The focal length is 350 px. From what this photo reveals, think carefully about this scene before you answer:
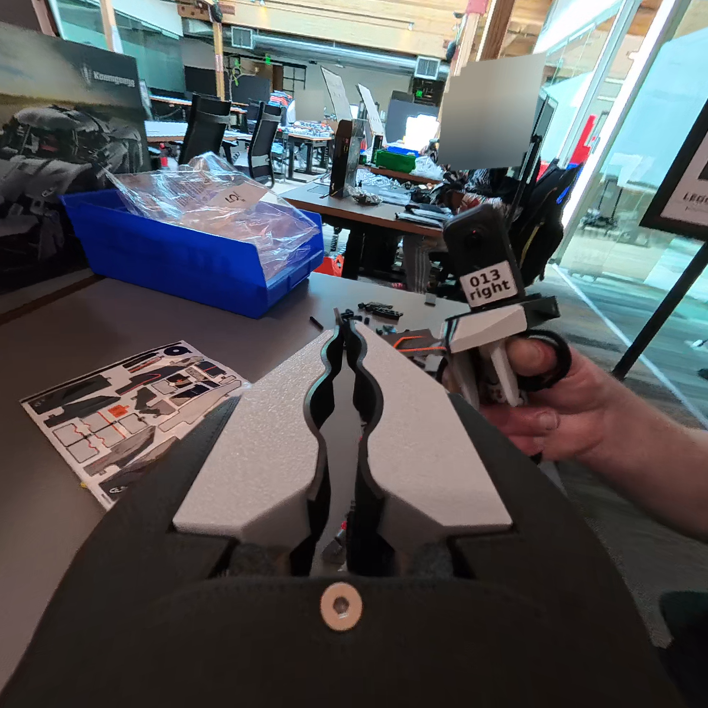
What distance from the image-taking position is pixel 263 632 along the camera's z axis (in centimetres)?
4.5

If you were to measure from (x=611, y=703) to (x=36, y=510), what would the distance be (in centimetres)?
29.6

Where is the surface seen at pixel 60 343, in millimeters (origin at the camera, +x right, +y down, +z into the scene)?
(-305, -11, 356)

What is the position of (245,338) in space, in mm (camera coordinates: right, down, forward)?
(-131, -18, 419)

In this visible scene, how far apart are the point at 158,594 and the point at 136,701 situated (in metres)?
0.014

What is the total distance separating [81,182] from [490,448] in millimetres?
609

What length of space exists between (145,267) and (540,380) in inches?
18.84

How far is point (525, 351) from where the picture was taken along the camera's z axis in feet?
0.685

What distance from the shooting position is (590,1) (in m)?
4.355

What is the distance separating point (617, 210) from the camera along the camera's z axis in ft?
11.148

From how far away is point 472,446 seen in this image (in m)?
0.079

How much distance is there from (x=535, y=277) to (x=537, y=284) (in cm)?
150.1

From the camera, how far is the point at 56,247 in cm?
45.8

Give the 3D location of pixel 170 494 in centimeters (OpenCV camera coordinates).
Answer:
(-3.6, 2.8, 6.7)

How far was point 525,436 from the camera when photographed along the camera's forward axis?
24.7 cm

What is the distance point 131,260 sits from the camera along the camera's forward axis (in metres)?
0.461

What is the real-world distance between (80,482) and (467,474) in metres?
0.275

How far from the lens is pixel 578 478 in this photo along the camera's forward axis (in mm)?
1363
